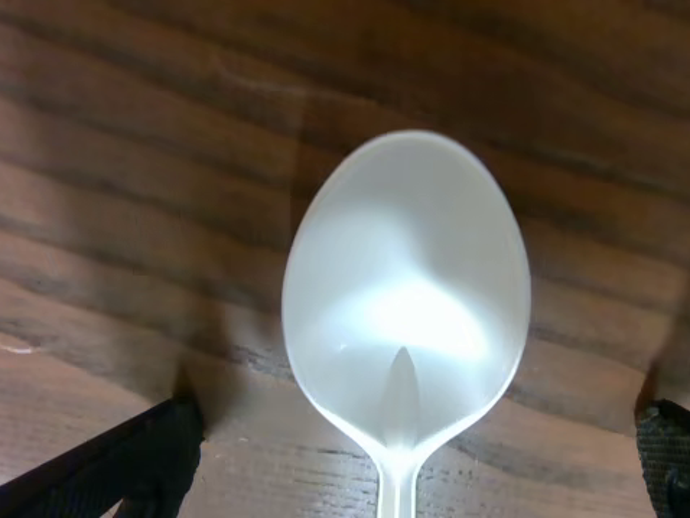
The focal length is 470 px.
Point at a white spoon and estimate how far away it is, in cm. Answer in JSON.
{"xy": [404, 293], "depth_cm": 7.9}
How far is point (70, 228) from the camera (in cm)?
7.5
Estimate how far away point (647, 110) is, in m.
0.07
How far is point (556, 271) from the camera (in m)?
0.08
